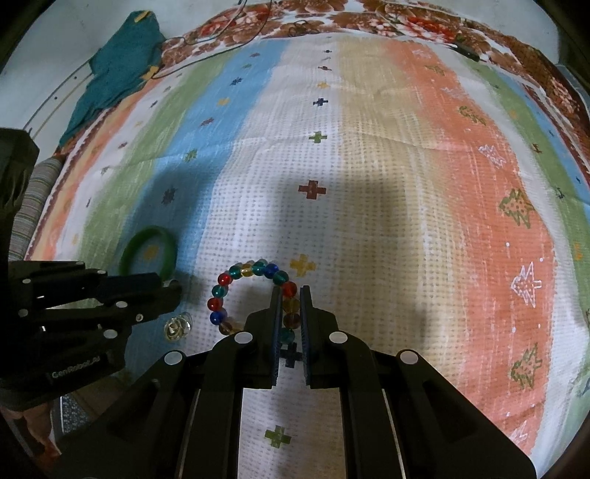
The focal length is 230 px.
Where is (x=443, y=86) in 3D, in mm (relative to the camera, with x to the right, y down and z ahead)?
(211, -221, 213)

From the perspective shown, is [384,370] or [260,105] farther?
[260,105]

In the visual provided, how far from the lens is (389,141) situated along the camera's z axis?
0.174 metres

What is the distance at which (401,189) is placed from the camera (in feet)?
0.500

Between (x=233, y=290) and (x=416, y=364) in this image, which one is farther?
(x=233, y=290)

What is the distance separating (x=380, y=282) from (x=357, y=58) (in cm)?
35.8

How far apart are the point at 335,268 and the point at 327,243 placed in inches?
0.71

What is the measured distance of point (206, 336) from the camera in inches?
5.38

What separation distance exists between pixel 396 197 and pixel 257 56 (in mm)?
396

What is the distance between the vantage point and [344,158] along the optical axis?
17.4 centimetres

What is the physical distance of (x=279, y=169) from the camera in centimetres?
18.0

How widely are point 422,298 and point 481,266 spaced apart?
57mm

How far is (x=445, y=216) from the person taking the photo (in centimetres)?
13.9

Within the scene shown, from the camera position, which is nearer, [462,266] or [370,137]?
[462,266]

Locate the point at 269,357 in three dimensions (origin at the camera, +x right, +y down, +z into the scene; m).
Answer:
(-0.009, 0.040, 0.070)

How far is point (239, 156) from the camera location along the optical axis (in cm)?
19.8

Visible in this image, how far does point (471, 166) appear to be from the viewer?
0.151 meters

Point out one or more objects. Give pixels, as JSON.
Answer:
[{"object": "multicoloured beaded bracelet", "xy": [254, 299]}]
